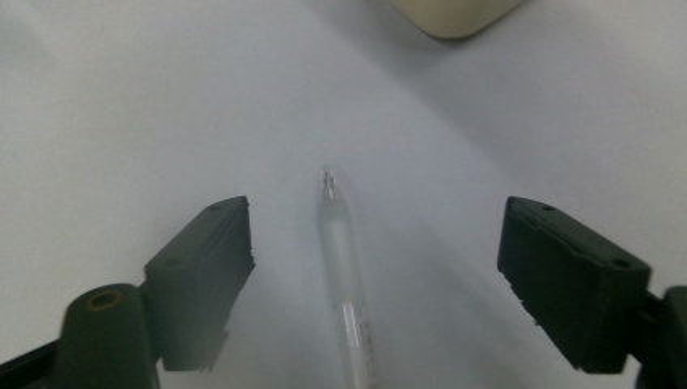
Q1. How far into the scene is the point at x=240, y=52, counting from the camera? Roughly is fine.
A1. 7in

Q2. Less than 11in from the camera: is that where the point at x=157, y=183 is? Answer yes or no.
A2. yes

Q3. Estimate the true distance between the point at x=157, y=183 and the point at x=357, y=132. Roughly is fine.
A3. 4in

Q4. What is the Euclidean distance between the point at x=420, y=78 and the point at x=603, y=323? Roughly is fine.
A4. 5in

